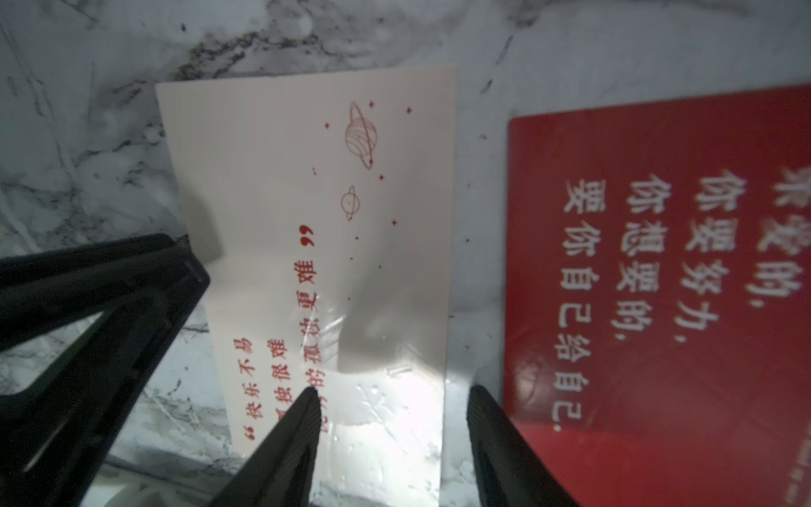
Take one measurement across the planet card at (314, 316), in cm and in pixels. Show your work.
True span ≈ 14.9 cm
Endpoints: (305, 75), (321, 483)
Span in the image = sqrt((321 - 305)^2 + (483 - 75)^2) = 408 px
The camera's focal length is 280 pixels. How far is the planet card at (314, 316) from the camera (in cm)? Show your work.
Depth = focal length * true span / span in the image = 280 * 14.9 / 408 = 10.2 cm
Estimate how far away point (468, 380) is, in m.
0.096
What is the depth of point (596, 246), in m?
0.078
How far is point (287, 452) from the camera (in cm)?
7.0
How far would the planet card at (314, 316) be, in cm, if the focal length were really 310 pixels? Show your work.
Depth = focal length * true span / span in the image = 310 * 14.9 / 408 = 11.3 cm
